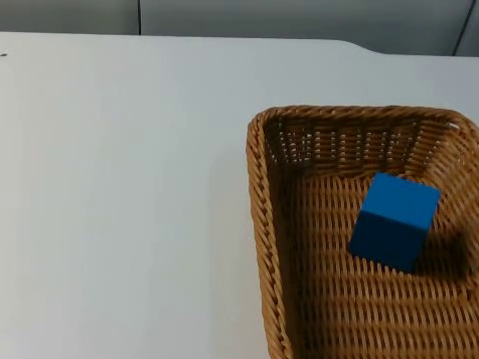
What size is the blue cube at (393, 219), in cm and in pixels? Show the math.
True size: about 6.7 cm
Edges: (380, 261), (407, 180)
Apparent size = sqrt((407 - 380)^2 + (261 - 180)^2) = 85 px
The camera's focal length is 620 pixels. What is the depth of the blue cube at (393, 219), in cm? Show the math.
Depth = focal length * true size / apparent size = 620 * 6.7 / 85 = 48.9 cm
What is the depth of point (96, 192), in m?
0.58
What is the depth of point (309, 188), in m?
0.57
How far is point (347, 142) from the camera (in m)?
0.57
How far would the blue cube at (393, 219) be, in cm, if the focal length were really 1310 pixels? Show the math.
Depth = focal length * true size / apparent size = 1310 * 6.7 / 85 = 103.3 cm
